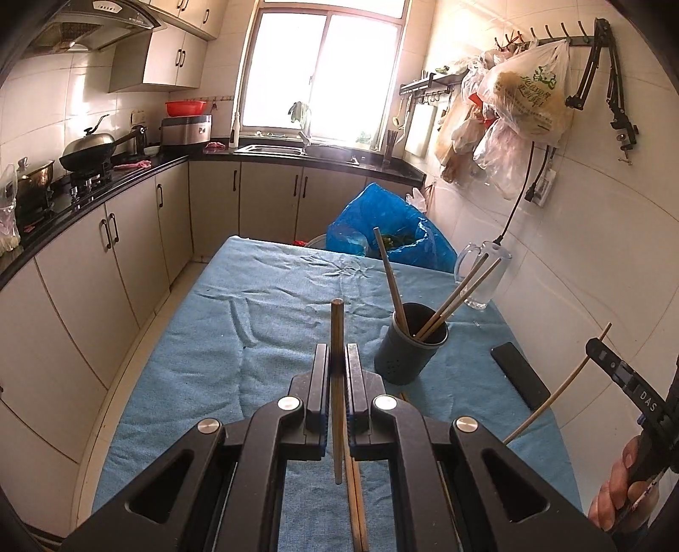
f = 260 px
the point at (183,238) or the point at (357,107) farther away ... The point at (357,107)
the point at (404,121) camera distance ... 5.0 feet
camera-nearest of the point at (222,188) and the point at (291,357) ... The point at (291,357)
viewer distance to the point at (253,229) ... 5.2 feet
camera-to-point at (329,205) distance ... 4.9 feet
